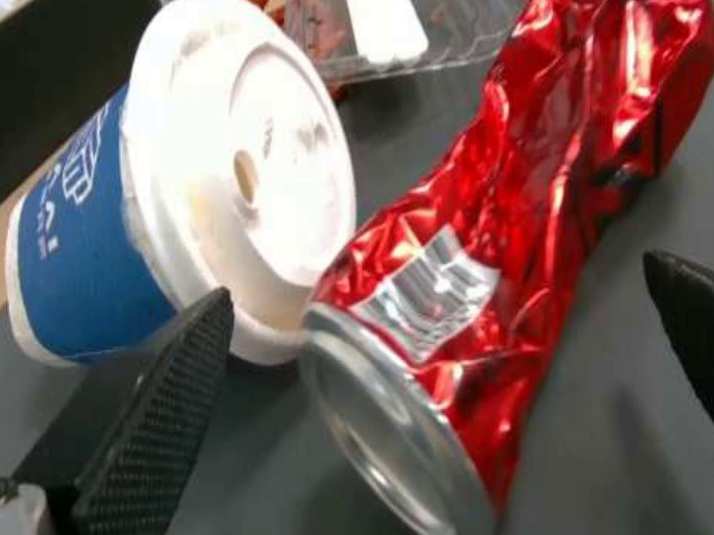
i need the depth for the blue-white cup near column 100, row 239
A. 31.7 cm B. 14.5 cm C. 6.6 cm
B. 14.5 cm
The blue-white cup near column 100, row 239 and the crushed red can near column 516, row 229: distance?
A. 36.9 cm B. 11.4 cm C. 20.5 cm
B. 11.4 cm
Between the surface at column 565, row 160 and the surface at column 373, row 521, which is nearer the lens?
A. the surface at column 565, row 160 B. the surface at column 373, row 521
A. the surface at column 565, row 160
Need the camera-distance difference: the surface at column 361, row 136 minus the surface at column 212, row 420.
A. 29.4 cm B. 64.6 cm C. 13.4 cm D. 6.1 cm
D. 6.1 cm
